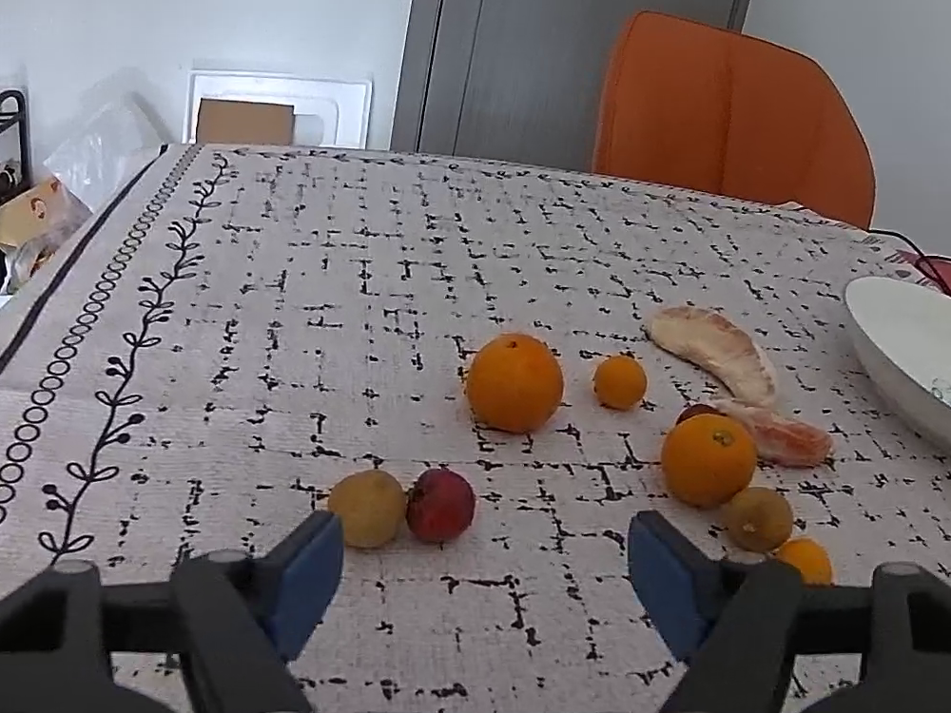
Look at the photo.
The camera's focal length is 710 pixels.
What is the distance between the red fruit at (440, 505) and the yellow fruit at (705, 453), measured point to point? Around 108 millimetres.
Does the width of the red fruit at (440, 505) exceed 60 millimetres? no
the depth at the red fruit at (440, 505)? The camera is 238 millimetres from the red fruit at (440, 505).
